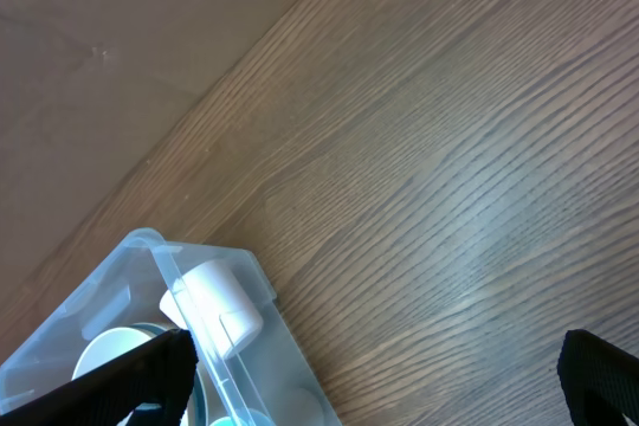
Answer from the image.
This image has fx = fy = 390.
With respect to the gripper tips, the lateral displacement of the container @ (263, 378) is 104 millimeters left.
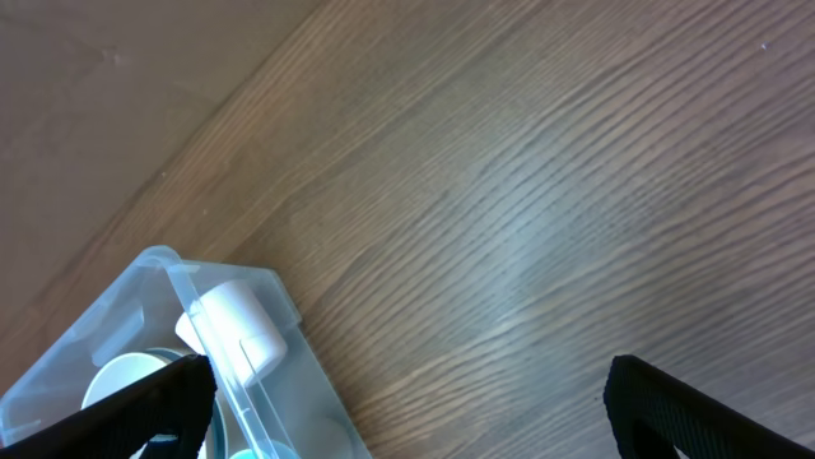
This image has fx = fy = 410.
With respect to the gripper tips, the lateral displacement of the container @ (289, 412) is 100 millimeters left.
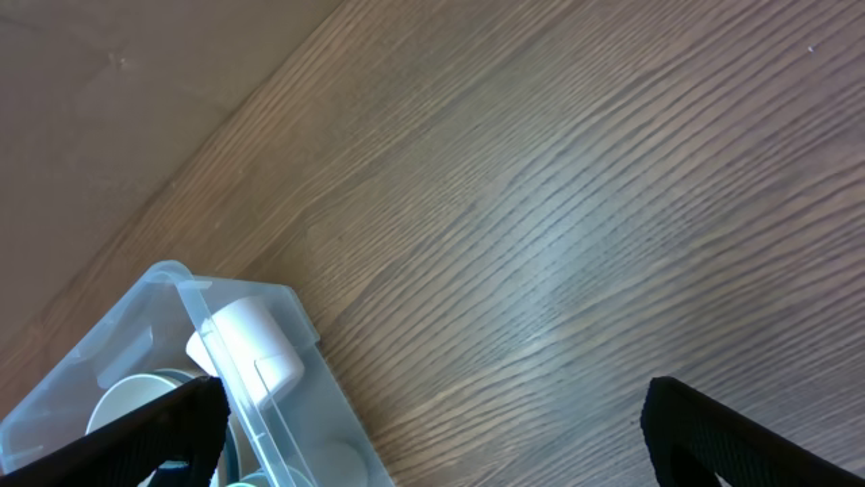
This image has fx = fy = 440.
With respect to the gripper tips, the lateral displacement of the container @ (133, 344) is 264 millimeters left.
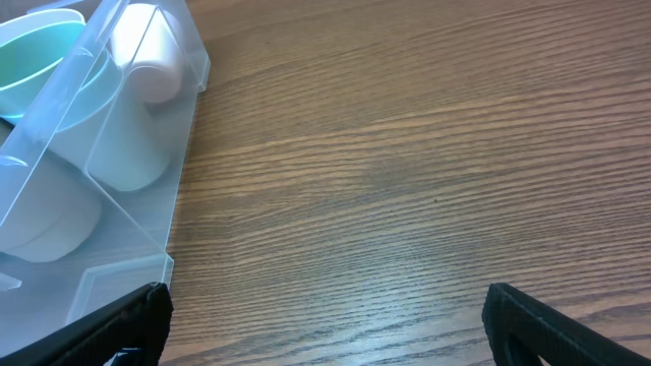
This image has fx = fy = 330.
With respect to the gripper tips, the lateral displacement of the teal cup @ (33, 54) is 318 millimeters left.
